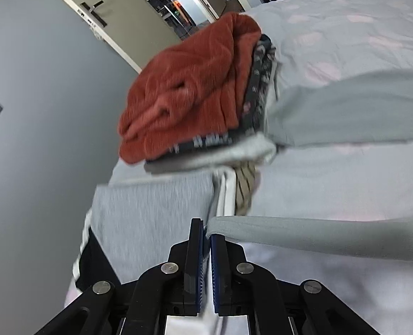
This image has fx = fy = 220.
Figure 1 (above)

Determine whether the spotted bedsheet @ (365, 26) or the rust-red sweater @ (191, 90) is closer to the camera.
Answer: rust-red sweater
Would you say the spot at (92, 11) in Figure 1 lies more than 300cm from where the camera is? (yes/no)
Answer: No
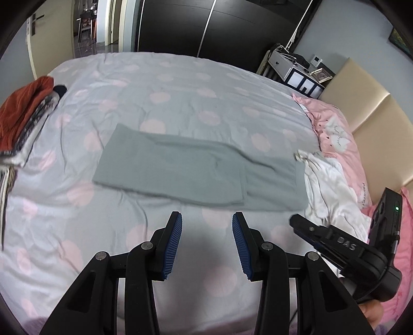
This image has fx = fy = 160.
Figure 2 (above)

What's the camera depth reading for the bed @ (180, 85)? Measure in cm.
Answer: 51.5
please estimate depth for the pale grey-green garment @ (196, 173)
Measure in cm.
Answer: 35.3
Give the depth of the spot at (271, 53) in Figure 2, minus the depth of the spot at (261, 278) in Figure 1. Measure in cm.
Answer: 96.6
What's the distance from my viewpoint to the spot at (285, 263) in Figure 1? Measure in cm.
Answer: 21.3
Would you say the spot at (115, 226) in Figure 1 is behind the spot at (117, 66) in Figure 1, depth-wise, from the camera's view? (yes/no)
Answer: No
